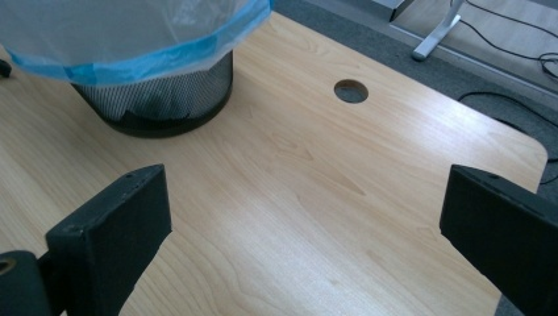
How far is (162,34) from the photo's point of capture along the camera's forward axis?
206mm

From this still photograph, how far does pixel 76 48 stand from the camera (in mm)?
202

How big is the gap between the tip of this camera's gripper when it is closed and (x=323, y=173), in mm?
219

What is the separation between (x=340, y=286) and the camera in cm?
26.2

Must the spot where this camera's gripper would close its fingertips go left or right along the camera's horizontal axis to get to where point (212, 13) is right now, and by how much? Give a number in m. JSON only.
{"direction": "left", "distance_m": 0.058}

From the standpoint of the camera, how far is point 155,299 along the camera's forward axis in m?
0.251

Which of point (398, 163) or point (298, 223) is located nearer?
point (298, 223)

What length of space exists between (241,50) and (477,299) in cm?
42.5

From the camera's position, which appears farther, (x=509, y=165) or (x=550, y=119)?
(x=550, y=119)

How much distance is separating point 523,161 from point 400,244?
0.202m

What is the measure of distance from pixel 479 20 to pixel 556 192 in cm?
110.6

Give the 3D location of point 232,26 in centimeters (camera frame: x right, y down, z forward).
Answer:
(-3.8, -10.8, 23.5)

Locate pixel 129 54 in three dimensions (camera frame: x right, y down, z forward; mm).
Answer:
(-109, -76, 209)

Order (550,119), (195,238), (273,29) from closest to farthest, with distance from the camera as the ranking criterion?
(195,238) < (273,29) < (550,119)

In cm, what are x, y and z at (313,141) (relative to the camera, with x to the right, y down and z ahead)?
(4.3, -2.0, 35.2)

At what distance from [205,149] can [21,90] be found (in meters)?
0.280

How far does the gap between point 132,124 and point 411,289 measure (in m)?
0.348

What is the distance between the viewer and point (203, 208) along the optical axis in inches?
11.78

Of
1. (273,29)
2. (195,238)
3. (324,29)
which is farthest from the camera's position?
(324,29)

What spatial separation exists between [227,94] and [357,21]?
1471 millimetres

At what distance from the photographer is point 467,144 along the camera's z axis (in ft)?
1.172

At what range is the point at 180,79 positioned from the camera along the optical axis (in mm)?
309

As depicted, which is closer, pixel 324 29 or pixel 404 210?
pixel 404 210

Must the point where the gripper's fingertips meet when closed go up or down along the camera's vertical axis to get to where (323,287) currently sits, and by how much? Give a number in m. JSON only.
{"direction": "down", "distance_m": 0.113}

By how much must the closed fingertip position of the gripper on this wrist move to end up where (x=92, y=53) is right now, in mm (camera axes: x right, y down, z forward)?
(-143, -82, 92)

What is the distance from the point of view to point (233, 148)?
34.4 cm

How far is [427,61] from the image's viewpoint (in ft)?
4.616
